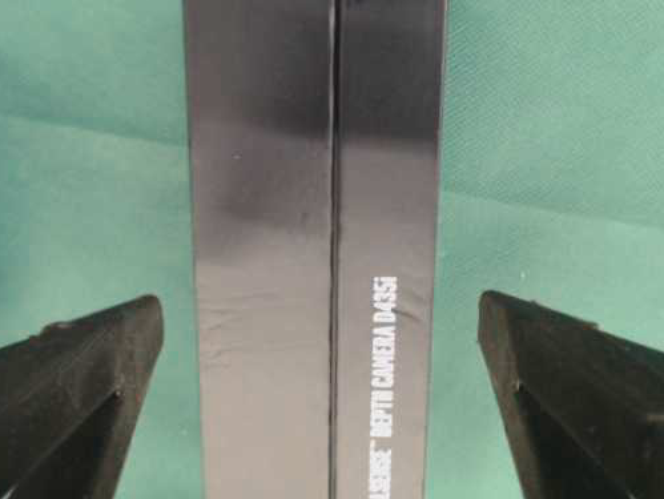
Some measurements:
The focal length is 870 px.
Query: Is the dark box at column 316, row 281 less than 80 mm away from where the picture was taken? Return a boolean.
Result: false
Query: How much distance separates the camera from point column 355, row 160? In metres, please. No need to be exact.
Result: Maybe 0.17 m.
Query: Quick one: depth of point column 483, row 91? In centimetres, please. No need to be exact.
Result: It's roughly 25 cm from the lens.
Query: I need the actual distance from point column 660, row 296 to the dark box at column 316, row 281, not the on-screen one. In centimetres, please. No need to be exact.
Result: It's about 14 cm.
